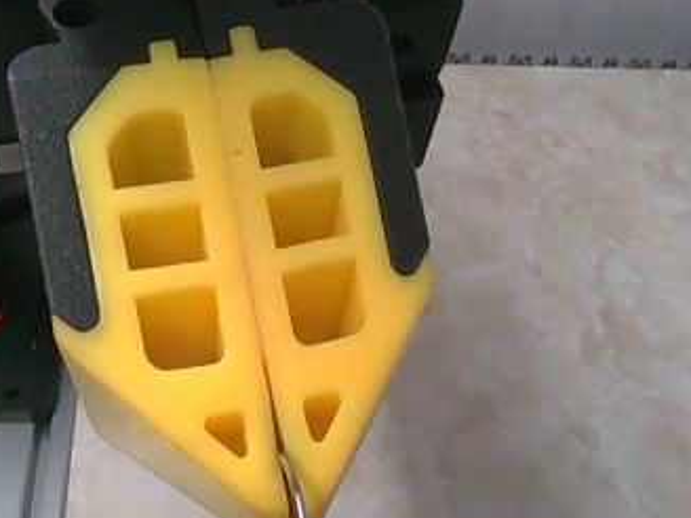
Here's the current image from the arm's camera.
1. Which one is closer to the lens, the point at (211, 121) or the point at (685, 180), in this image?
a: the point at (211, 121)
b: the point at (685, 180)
a
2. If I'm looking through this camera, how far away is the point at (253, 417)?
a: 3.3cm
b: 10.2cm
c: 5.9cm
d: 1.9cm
b
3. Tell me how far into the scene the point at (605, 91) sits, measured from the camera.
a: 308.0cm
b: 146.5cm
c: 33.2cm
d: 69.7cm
d
